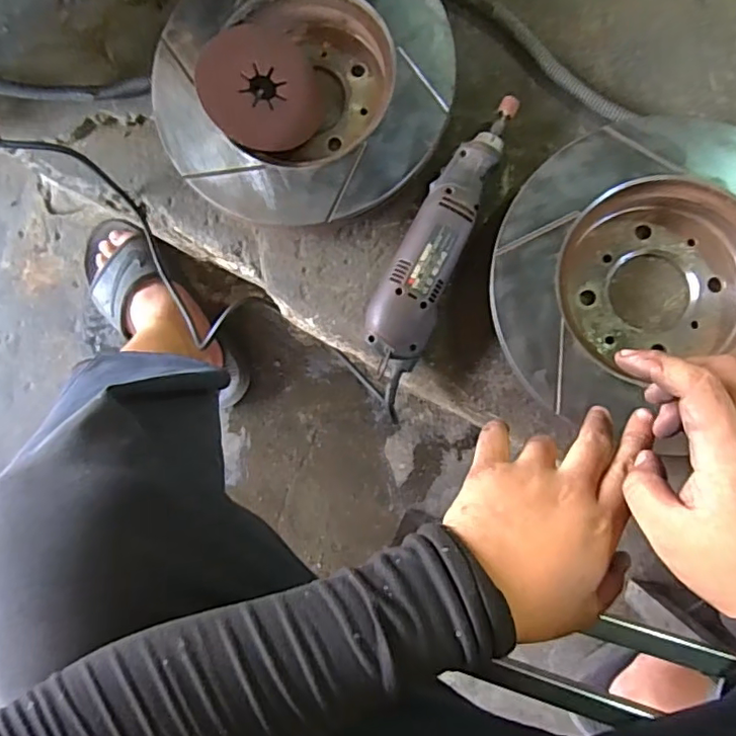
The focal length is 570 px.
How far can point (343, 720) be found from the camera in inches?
10.54

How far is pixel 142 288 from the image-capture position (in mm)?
680

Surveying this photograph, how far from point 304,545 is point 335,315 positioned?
1.159 ft

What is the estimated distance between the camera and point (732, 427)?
250mm

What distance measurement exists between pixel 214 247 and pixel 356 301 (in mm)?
152

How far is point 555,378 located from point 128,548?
0.307 meters

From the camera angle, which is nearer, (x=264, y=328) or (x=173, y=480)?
(x=173, y=480)

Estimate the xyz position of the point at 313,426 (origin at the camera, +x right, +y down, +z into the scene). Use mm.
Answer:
(-69, 74, 735)

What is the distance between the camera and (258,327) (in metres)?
0.748

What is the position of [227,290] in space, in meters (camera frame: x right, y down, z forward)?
(-0.186, -0.104, 0.762)

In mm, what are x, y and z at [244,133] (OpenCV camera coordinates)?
(-103, -196, 475)

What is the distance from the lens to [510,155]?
497 mm

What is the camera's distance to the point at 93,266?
74.5cm

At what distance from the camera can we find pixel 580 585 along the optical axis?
288mm

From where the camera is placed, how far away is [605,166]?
43.9cm

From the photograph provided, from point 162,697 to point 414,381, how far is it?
32.2 centimetres

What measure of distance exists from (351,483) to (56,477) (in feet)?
1.456

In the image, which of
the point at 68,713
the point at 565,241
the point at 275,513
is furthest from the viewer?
the point at 275,513

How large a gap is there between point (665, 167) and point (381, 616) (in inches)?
15.23

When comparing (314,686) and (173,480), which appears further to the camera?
(173,480)

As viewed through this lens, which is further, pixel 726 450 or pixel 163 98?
pixel 163 98

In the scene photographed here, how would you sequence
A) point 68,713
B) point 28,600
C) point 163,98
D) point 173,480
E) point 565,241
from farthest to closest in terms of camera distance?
point 163,98 → point 565,241 → point 173,480 → point 28,600 → point 68,713

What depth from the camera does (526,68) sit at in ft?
1.607
